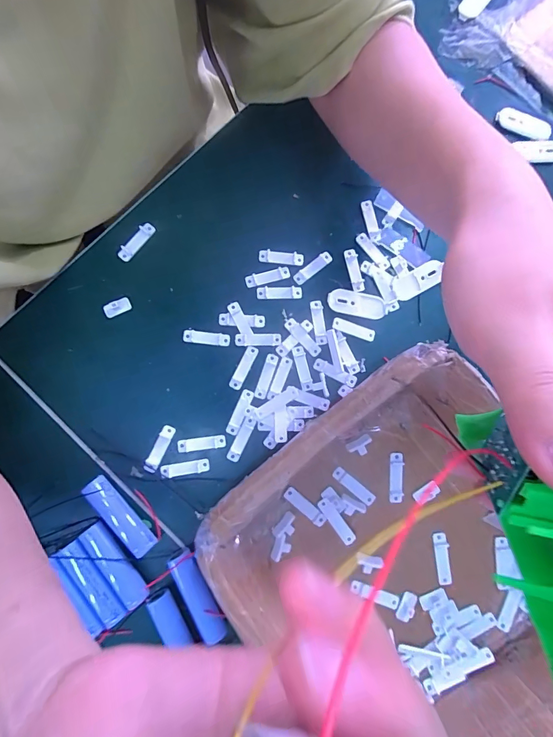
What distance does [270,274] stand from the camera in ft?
1.062

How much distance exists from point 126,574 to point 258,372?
0.586 feet

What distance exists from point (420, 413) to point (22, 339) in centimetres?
32.1

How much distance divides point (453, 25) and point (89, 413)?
480 millimetres

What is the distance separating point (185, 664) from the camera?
0.122 meters

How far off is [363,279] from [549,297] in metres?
0.223

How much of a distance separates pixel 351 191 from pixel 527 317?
0.266 meters

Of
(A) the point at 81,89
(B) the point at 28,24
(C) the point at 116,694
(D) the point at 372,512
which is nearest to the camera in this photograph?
(C) the point at 116,694

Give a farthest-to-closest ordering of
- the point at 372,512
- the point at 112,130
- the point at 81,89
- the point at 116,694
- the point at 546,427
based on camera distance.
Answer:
the point at 372,512
the point at 112,130
the point at 81,89
the point at 116,694
the point at 546,427

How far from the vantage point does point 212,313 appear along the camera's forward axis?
0.321 meters

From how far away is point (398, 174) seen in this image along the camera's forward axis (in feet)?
0.756

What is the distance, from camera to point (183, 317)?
1.046 feet

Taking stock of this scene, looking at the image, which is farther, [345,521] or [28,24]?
[345,521]

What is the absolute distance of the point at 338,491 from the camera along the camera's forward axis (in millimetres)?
299

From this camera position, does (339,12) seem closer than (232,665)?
No

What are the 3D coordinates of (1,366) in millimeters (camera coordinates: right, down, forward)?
(-217, -2, 309)

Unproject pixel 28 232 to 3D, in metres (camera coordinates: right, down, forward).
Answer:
(-0.182, -0.100, 0.285)

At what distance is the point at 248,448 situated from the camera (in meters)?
0.312

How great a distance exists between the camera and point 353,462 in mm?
302

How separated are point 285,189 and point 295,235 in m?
0.044

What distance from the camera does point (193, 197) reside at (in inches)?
13.89

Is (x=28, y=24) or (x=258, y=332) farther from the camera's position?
(x=258, y=332)

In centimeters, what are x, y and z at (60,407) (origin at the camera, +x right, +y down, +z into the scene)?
(-17.2, 3.1, 31.2)
